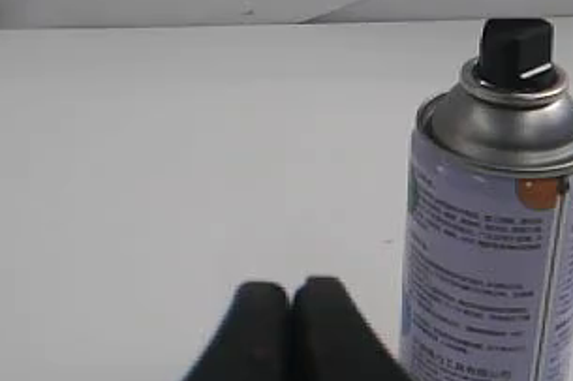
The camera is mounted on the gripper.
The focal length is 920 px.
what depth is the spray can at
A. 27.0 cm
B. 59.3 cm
A.
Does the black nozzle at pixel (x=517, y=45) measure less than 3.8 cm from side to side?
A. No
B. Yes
B.
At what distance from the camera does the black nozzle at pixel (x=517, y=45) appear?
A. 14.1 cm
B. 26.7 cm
B.
